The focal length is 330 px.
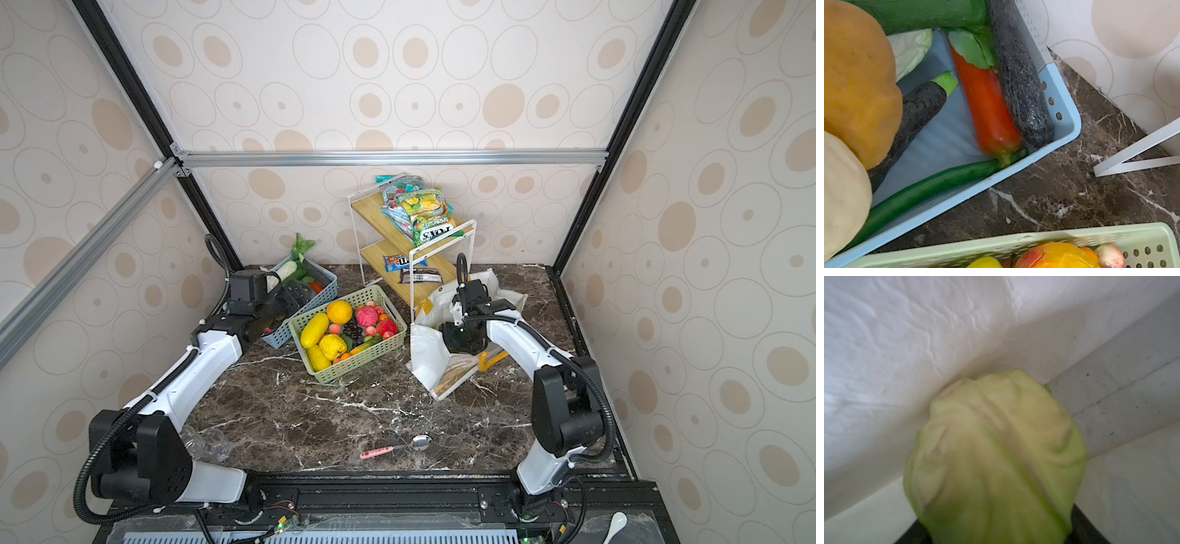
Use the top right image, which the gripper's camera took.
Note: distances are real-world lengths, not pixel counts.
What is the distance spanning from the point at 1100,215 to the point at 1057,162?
0.081m

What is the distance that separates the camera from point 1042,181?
0.362 meters

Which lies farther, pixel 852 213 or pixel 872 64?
pixel 872 64

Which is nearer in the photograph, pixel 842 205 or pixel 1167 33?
pixel 842 205

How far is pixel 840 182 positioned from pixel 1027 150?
0.185m

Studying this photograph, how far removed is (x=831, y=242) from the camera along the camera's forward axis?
0.160 meters

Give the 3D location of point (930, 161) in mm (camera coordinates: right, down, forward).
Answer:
(-60, 25, 313)

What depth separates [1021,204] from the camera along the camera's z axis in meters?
0.339

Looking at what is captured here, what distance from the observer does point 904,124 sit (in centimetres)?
28.6

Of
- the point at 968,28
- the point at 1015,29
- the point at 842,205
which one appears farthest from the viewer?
the point at 968,28

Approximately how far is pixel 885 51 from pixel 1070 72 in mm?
274

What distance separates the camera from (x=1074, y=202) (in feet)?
1.216

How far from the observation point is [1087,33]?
431 mm

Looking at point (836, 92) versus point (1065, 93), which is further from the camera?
point (1065, 93)

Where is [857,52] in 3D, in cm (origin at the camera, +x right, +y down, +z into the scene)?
(-7.3, -3.8, 20.5)

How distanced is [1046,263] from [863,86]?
14.7cm

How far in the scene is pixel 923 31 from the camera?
1.015ft

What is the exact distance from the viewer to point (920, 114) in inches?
11.73

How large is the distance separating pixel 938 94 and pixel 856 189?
0.149 meters

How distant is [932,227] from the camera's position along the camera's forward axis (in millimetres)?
294

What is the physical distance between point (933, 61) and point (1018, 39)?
0.096 metres

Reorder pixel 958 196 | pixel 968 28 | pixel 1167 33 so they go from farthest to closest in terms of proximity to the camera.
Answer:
pixel 1167 33 > pixel 968 28 > pixel 958 196

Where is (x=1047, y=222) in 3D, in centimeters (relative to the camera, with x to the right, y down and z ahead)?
(4.9, 8.8, 34.4)
